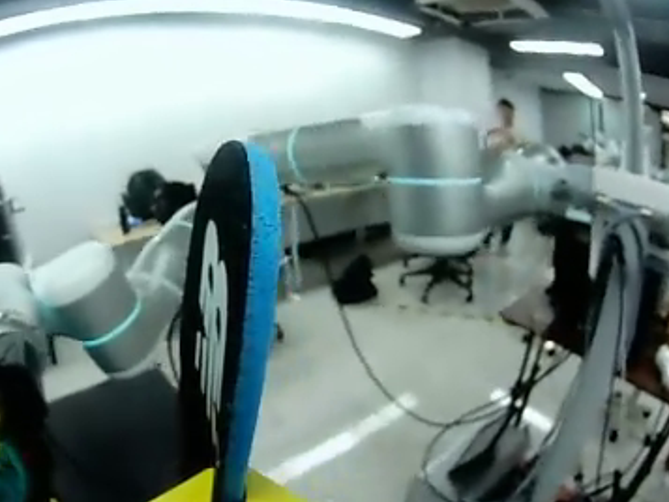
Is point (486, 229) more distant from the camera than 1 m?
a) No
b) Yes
a)
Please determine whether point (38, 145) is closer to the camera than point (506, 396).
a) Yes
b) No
b)
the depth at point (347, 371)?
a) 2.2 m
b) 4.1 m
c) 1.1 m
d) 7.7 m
a)
